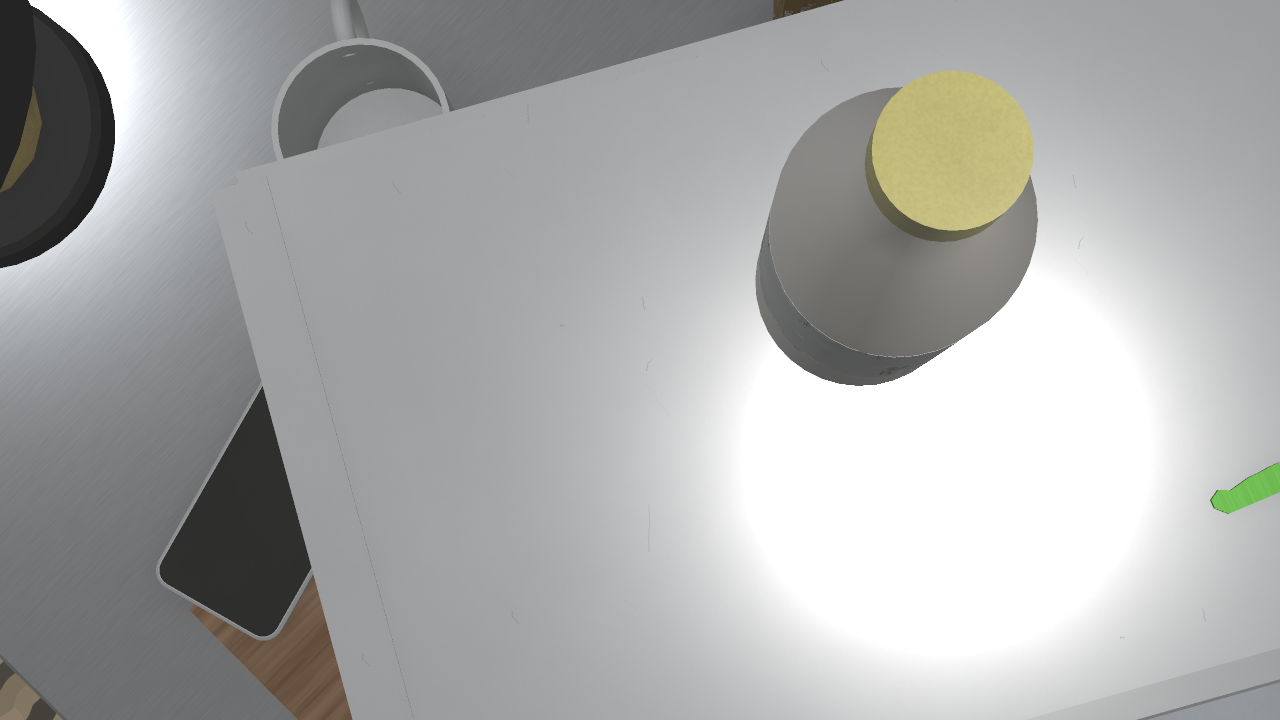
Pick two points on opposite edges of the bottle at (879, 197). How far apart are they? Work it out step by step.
Actual size ≈ 5.9 cm
Opposite edges: (824, 114), (970, 333)
Size in pixels = sqrt((970 - 824)^2 + (333 - 114)^2) = 263 px
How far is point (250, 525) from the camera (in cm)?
111.3
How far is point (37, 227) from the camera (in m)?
1.100
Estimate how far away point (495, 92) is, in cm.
113.5
